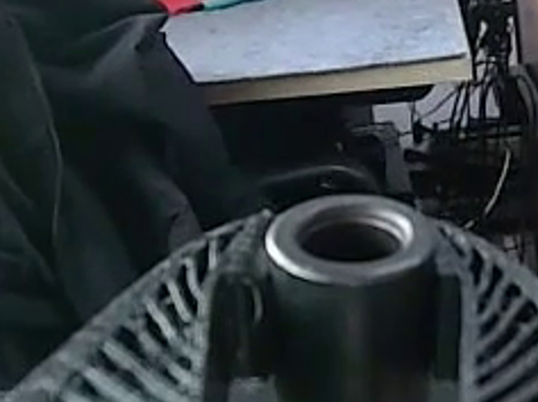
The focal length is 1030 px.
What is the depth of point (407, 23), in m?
1.116
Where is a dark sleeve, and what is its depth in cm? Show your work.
Pixel: (346, 371)
Endpoints: (266, 366), (432, 366)
Apparent span = 432 - 266 = 166 px
Physical span: about 2.0 cm
Distance from the camera = focal length * physical span / apparent span = 1030 * 2.0 / 166 = 12.4 cm
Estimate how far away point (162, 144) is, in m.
0.829
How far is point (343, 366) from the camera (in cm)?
12.0
